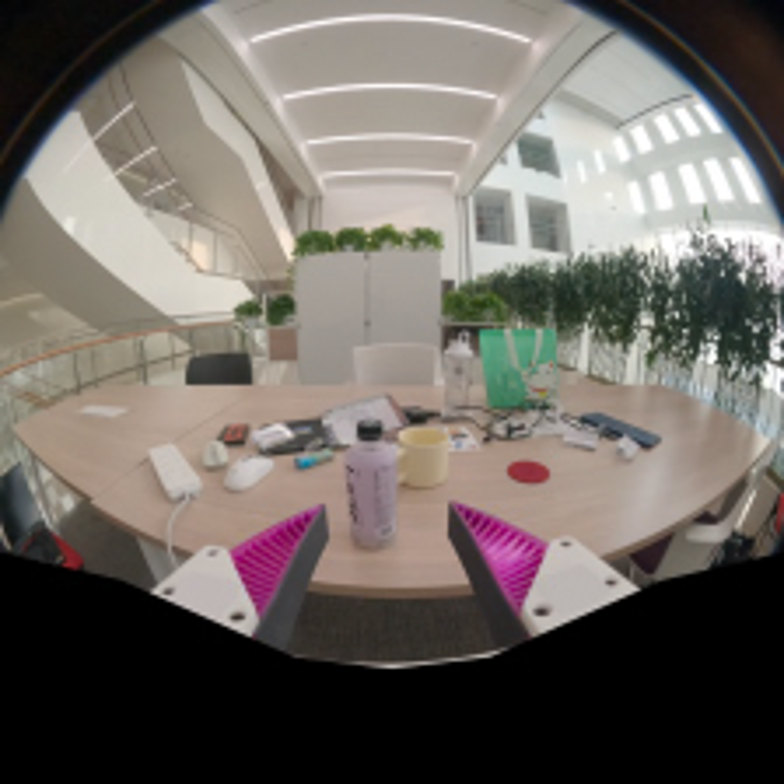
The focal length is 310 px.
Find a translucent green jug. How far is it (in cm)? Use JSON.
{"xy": [516, 365], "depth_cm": 91.9}
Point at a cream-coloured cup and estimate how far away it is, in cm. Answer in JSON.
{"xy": [425, 453], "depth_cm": 51.3}
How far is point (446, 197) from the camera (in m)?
6.727
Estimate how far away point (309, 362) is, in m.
3.355
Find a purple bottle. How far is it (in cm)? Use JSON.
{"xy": [372, 484], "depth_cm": 33.9}
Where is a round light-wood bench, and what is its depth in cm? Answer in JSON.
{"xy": [141, 428], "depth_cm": 73.9}
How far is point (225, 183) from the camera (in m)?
3.813
